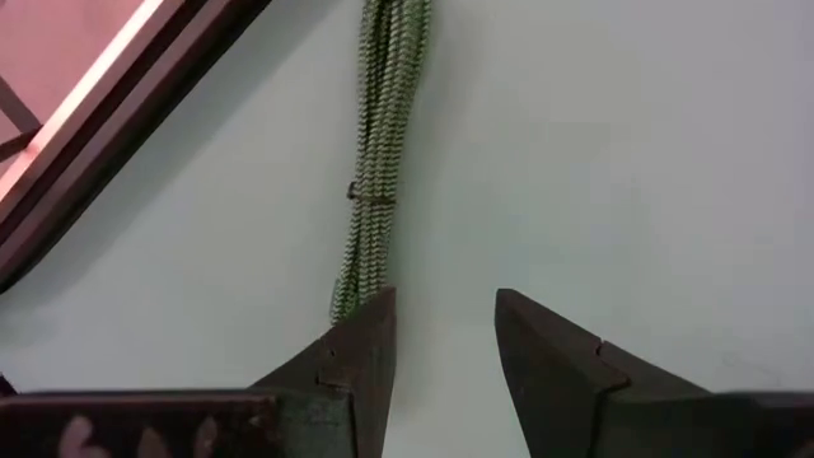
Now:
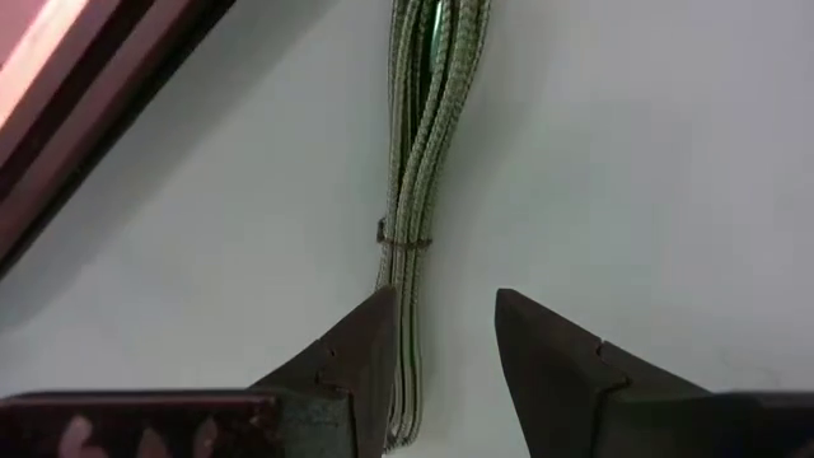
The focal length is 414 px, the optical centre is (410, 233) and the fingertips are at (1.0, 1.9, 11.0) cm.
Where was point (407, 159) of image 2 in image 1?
[372, 121]
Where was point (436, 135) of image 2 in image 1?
[396, 99]
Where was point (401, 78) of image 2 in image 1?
[365, 60]
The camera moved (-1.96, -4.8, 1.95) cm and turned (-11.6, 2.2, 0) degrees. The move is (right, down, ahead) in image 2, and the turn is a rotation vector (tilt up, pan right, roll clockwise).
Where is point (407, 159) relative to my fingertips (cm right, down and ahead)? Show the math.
In image 1: (372, 121)
Lens distortion: small
With the camera's turn undone = (372, 121) rotated by (11.6, -2.2, 0) degrees = (352, 24)
Parallax in y = 24 - 159 = -135 px
Pixels from centre = 24 - 233 = -209 px
Depth = (focal length * move down - pixels from centre * move ahead) / parallax = (414 * (-4.8) - (-209) * 1.95) / (-135) = (-1987.2 - (-407.55)) / (-135) = -1579.65 / (-135) = 11.7 cm
Right of the camera = (x - centre x) * depth / focal length = (407 - 410) * 11.7 / 414 = -0.1 cm
Down from the camera = (y - centre y) * depth / focal length = (159 - 233) * 11.7 / 414 = -2.1 cm
Offset = (right, down, depth) - fingertips = (-0.1, -2.1, 11.7) - (1.0, 1.9, 11.0) = (-1.1, -4.0, 0.7) cm
Would the fingertips close on that exact spot? no
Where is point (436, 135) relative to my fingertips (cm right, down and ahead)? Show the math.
In image 1: (396, 99)
Lens distortion: small
With the camera's turn undone = (396, 99) rotated by (11.6, -2.2, 0) degrees = (378, -2)
Parallax in y = -2 - 135 = -137 px
Pixels from centre = -2 - 233 = -235 px
Depth = (focal length * move down - pixels from centre * move ahead) / parallax = (414 * (-4.8) - (-235) * 1.95) / (-137) = (-1987.2 - (-458.25)) / (-137) = -1528.95 / (-137) = 11.2 cm
Right of the camera = (x - centre x) * depth / focal length = (436 - 410) * 11.2 / 414 = 0.7 cm
Down from the camera = (y - centre y) * depth / focal length = (135 - 233) * 11.2 / 414 = -2.7 cm
Offset = (right, down, depth) - fingertips = (0.7, -2.7, 11.2) - (1.0, 1.9, 11.0) = (-0.3, -4.6, 0.2) cm
Would the fingertips close on that exact spot? no
